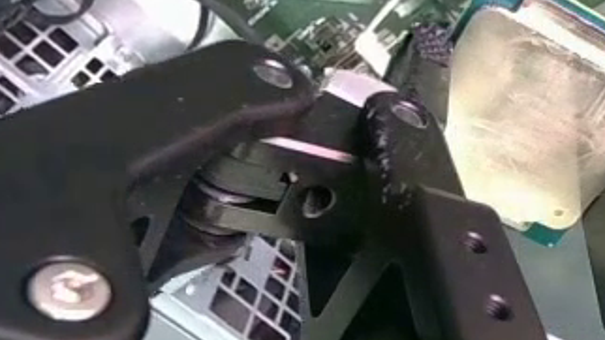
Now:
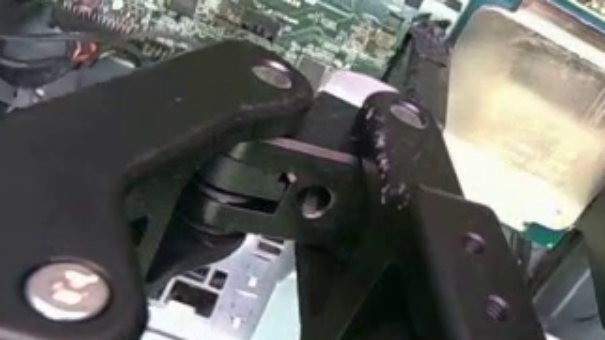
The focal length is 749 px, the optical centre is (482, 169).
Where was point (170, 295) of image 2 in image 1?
out of view
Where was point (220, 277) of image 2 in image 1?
hidden
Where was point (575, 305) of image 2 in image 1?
hidden
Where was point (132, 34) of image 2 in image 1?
out of view
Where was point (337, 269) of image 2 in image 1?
on the gripper
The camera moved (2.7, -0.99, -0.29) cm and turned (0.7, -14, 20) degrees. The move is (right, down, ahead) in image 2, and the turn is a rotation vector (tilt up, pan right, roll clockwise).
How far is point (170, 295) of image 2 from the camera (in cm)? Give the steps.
Match in image 1: out of view, so can't triangulate
Depth ~ 30.8 cm
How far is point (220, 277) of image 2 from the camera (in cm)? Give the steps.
Match in image 1: hidden, so can't triangulate
Depth ~ 32.7 cm
